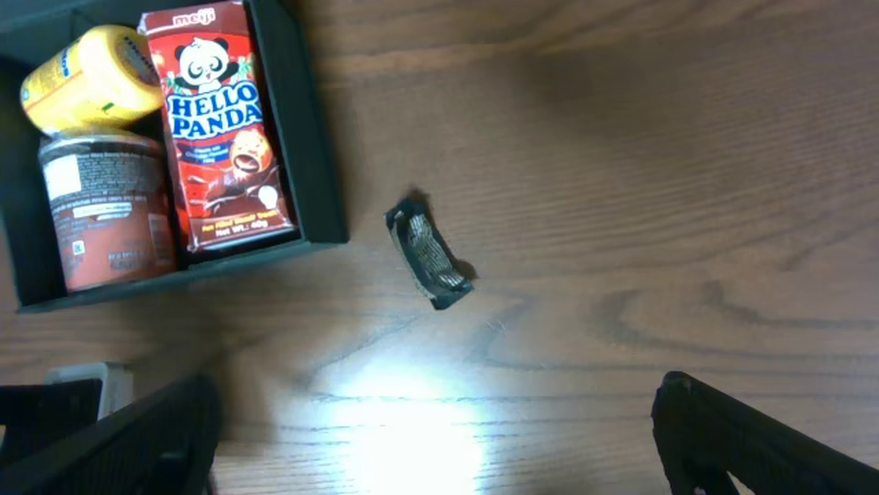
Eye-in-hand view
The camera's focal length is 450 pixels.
Considering only vertical motion in the image, which direction moves the gripper away from the container seen at [92, 88]?
A) down
B) up
A
is the robot's hand on the left or right of the container seen at [92, 88] in this shot?
A) left
B) right
B
Is the red snack box seen at [221, 153] more than 20in distant from the gripper fingertips along a straight line?
A) No
B) Yes
A
Would the fingertips end up beyond the container seen at [92, 88] if the gripper moved forward exactly 3.9in?
A) No
B) Yes
A
